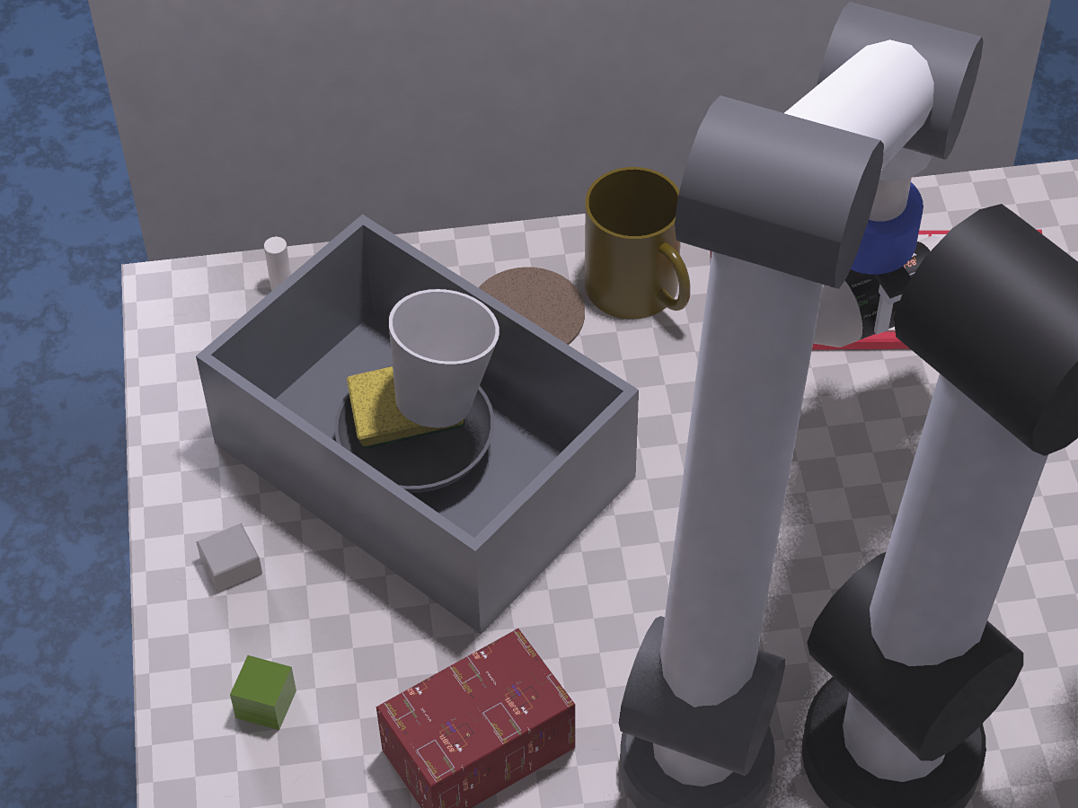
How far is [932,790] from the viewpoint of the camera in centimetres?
165.1

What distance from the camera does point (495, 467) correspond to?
6.152 feet

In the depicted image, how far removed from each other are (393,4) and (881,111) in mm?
864

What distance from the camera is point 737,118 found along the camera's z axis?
1258mm

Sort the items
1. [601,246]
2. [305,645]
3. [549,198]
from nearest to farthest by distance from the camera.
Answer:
[305,645] → [601,246] → [549,198]

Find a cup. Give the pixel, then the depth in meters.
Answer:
(439, 338), 1.821 meters

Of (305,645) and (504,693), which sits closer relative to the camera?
(504,693)

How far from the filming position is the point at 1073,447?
1.88 metres

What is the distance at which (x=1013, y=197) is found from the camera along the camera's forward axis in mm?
2059

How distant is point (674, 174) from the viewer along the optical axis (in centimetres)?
239.9

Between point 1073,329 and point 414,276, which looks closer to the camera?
point 1073,329

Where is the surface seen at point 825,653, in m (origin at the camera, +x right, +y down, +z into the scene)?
(0.204, 0.178, 1.582)

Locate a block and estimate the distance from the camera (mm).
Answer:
(263, 692), 1707 mm

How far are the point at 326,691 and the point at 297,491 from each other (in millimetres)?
183

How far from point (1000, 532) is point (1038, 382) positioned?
0.584 feet

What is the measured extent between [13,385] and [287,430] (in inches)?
55.66

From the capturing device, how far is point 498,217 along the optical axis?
95.08 inches

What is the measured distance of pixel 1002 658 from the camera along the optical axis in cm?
153.3

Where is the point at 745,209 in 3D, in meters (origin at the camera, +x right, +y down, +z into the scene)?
(0.116, -0.109, 1.246)
